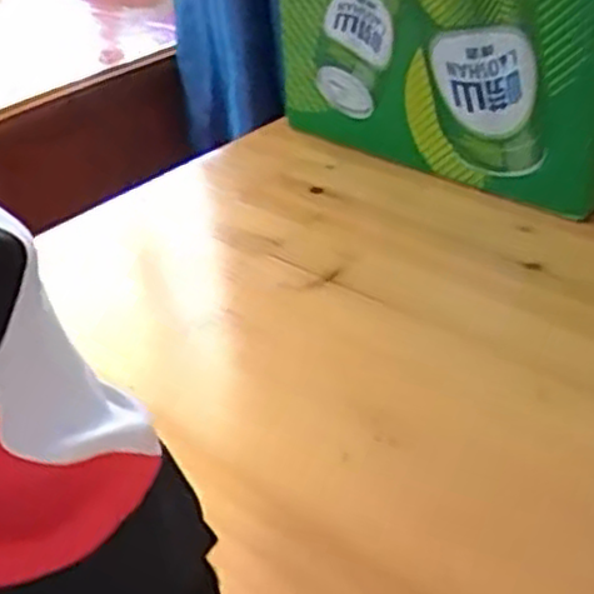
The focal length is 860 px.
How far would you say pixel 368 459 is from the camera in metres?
0.41

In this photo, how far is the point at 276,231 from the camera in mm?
606

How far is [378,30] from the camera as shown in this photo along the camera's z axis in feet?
2.08

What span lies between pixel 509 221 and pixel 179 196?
1.077ft

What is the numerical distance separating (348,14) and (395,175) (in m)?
0.13

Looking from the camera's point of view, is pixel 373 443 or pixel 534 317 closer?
pixel 373 443

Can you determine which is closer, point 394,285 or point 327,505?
point 327,505

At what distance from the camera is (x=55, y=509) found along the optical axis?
0.22 m

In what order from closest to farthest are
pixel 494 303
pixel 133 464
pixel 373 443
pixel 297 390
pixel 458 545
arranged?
1. pixel 133 464
2. pixel 458 545
3. pixel 373 443
4. pixel 297 390
5. pixel 494 303

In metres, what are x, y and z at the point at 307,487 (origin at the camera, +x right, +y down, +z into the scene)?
(0.005, 0.088, 0.403)

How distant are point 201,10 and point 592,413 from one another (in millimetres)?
644

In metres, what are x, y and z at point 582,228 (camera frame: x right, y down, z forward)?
(0.196, -0.047, 0.585)

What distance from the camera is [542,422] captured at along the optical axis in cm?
42.8

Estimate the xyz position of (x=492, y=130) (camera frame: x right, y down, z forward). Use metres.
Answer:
(0.138, -0.118, 0.601)

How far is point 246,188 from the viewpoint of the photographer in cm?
66.2

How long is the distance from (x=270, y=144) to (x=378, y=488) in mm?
388

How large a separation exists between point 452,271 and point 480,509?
203 mm

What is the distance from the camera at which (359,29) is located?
2.128 ft

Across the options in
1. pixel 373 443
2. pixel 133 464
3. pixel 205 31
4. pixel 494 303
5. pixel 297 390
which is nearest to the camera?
pixel 133 464

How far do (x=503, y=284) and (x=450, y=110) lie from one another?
6.13 inches

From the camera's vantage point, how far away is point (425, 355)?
481 millimetres

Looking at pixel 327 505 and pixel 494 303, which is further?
pixel 494 303

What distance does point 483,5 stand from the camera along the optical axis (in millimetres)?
600
